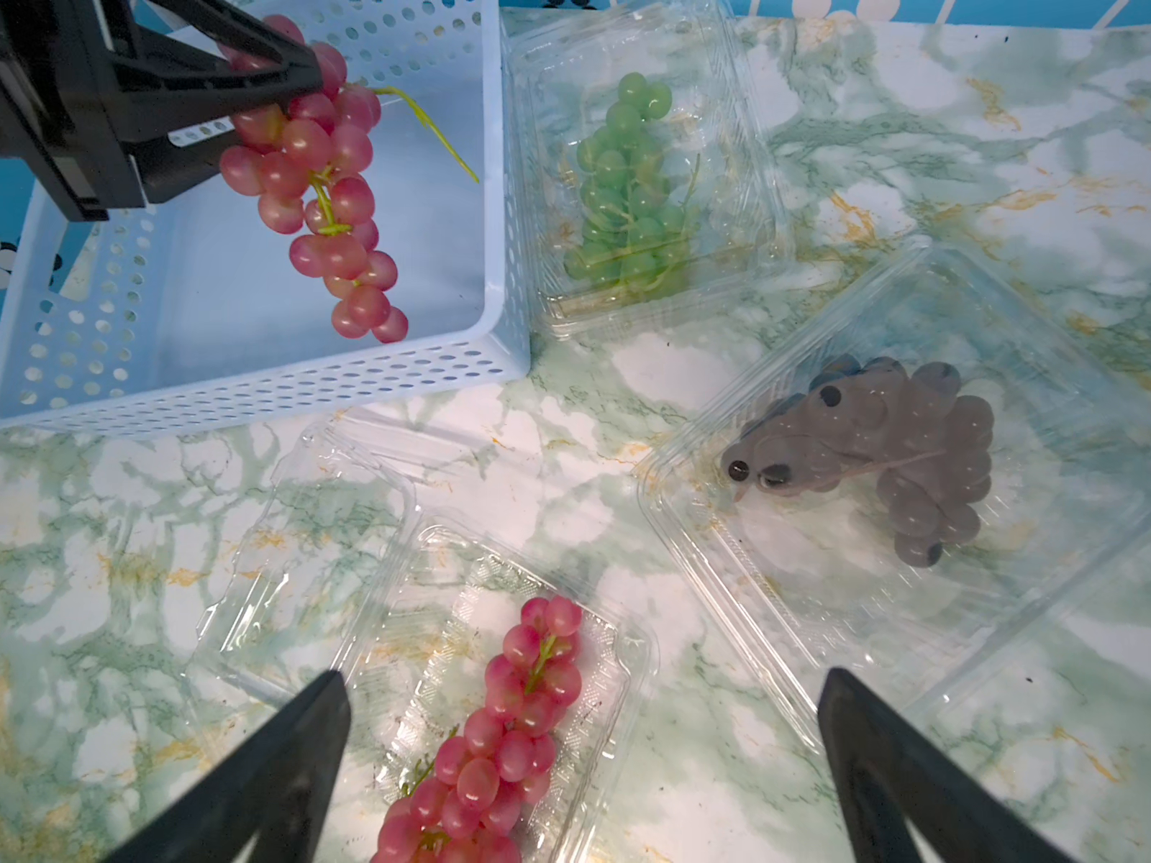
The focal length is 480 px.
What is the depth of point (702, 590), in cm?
25.2
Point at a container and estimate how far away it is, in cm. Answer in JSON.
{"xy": [805, 582], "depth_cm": 24.3}
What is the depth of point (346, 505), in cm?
31.0
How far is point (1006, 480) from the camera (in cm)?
23.5
